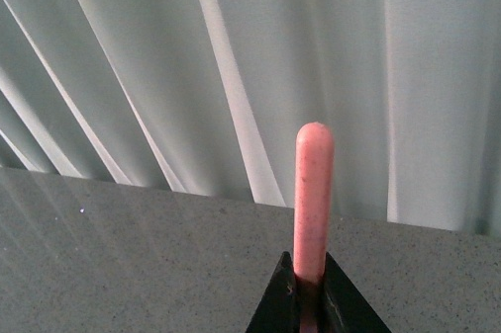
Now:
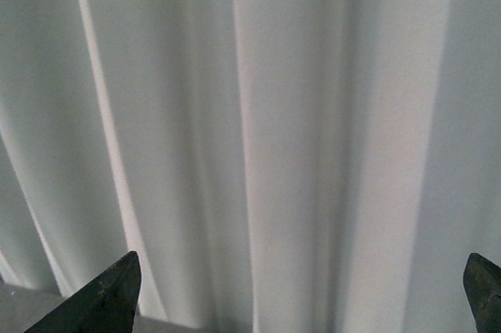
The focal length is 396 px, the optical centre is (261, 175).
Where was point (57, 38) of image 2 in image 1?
out of view
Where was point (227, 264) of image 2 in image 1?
[351, 136]
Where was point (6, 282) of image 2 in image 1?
[116, 181]
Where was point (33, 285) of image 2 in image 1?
[142, 183]
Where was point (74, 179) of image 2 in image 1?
[165, 49]
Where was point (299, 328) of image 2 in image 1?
[452, 203]
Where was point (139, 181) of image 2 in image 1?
[240, 29]
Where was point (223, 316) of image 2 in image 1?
[348, 201]
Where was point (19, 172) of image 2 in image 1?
[106, 48]
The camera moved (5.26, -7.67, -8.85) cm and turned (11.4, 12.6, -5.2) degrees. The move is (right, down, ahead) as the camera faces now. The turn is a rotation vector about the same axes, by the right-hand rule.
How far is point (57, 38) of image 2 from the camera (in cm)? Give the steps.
Same point in image 1: out of view, so can't triangulate
Depth by eye: about 43.9 cm
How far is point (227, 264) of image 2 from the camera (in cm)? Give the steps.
Same point in image 1: (351, 136)
Lens distortion: small
Without the rotation = (351, 136) rotated by (-11.4, -12.6, 5.2) degrees = (262, 219)
Disparity in y = 219 - 264 = -45 px
Pixels from centre = 219 - 175 = 44 px
Depth = (focal length * move down - pixels from centre * move ahead) / disparity = (396 * (-7.67) - 44 * (-8.85)) / (-45) = (-3037.32 - (-389.4)) / (-45) = -2647.92 / (-45) = 58.8 cm
